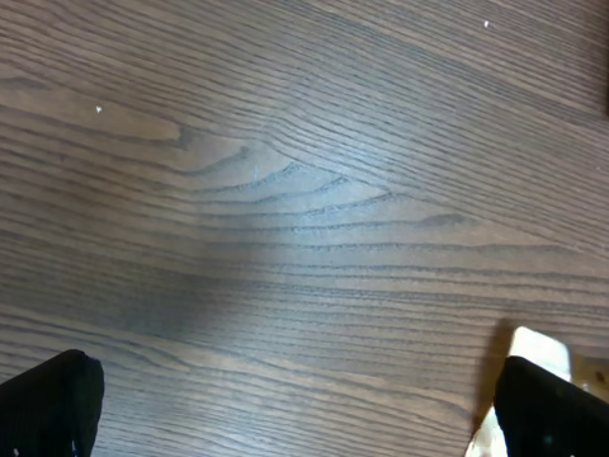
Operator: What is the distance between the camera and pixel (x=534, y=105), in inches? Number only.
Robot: 10.9
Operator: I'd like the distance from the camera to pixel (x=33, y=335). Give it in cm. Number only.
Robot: 22.6
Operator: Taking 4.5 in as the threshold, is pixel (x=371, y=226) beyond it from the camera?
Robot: yes
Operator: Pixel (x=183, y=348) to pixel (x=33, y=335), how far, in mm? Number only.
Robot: 83
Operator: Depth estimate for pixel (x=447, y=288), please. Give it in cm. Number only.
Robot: 27.8
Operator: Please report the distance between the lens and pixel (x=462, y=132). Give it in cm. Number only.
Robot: 26.8
